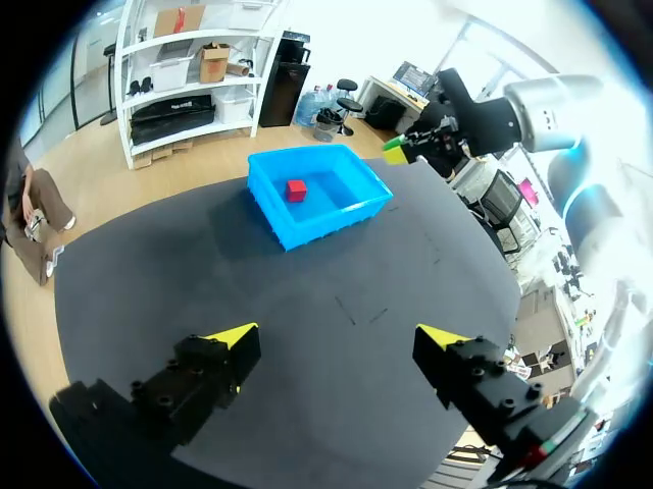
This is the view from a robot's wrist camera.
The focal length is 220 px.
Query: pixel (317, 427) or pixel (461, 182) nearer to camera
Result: pixel (317, 427)
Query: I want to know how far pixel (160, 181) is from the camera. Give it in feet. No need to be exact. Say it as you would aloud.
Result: three feet
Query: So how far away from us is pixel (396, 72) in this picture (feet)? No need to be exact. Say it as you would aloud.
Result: seven feet
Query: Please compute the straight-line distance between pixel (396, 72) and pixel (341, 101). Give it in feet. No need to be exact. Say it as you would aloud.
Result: four feet
